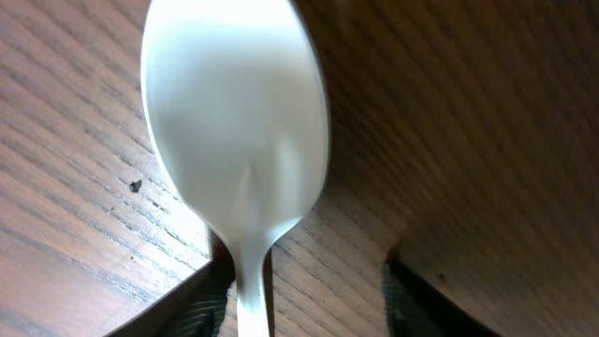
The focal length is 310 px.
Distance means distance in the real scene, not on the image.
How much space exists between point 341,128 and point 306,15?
0.03 meters

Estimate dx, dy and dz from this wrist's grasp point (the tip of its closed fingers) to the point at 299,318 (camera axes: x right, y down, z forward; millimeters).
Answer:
(0, 19, 12)

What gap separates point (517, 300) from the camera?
0.335 ft

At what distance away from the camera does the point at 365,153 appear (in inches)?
3.00

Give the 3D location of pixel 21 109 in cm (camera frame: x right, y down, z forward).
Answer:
(-6.6, -1.4, 7.1)

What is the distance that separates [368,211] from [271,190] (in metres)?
0.03

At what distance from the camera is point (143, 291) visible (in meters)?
0.10

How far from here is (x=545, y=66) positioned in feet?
0.22

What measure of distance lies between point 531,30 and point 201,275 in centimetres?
9.6

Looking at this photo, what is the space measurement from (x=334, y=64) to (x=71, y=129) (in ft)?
0.21

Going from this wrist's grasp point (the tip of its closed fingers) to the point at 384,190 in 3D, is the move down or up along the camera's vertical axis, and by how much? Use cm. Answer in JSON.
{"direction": "up", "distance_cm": 2.8}

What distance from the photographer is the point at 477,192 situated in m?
0.08

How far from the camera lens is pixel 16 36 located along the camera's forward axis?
0.208ft

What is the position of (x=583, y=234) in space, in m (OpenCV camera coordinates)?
(0.083, 0.019, 0.088)

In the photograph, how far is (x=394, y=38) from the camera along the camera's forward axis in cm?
6.4

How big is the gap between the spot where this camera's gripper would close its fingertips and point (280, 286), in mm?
9

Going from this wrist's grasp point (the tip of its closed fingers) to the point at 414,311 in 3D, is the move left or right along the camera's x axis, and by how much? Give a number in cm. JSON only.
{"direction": "right", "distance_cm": 2.7}

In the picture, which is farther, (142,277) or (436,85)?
(142,277)

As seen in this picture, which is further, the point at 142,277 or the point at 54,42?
the point at 142,277

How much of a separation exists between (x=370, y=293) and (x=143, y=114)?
86 millimetres

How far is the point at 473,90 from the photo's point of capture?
6.9 cm

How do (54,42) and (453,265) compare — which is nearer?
(54,42)

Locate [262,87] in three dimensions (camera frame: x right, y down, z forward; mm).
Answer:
(-8, -17, 65)

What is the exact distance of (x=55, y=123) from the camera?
0.07 m

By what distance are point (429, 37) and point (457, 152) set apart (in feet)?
0.10
